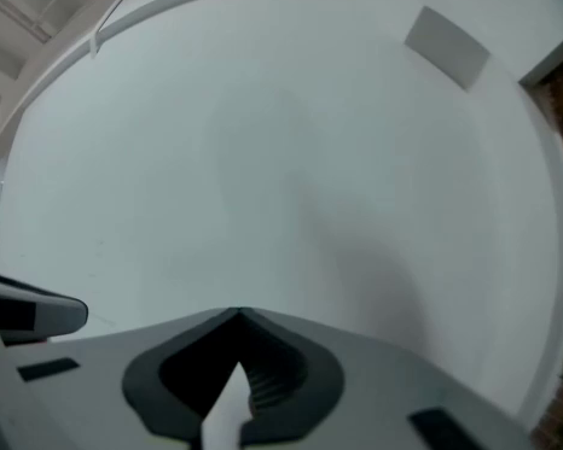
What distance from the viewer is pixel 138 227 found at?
12.25 inches

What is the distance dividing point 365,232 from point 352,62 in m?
0.393

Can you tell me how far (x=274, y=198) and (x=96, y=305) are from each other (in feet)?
1.702

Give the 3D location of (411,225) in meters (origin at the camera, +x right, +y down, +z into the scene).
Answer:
(0.239, 0.002, 0.314)

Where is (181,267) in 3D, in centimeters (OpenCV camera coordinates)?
(-18.5, 8.4, 30.8)

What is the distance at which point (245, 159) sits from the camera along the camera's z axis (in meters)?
0.322

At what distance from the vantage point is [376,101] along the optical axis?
1.091ft

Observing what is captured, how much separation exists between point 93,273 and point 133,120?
16.40 inches

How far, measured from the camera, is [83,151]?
12.48 inches

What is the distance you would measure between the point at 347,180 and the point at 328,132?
0.100 metres

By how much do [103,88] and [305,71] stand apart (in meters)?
0.656

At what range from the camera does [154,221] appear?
313 millimetres

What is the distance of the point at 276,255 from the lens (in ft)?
1.018

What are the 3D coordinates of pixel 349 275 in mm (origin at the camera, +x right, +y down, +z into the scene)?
(117, 86, 308)

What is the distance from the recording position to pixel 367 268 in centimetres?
30.9

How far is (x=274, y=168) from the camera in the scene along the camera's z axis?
32.1 cm

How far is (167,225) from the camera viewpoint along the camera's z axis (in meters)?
0.313

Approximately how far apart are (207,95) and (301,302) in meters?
0.468
